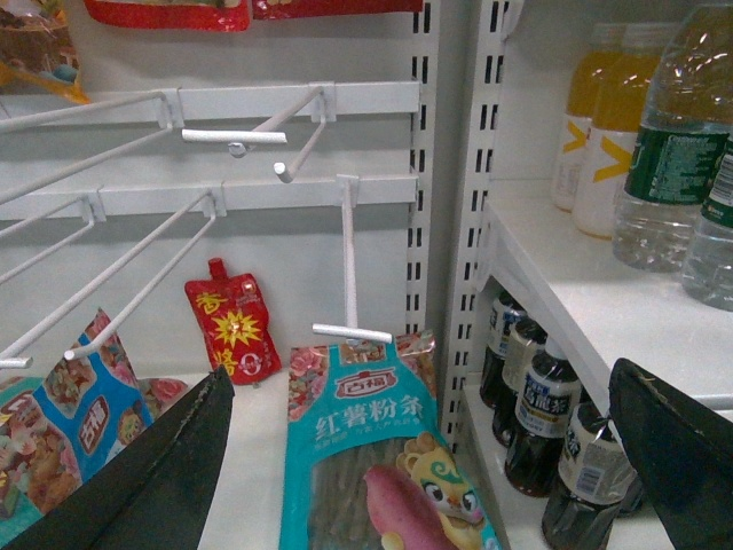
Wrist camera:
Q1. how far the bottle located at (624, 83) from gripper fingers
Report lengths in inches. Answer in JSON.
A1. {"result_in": 15.7}

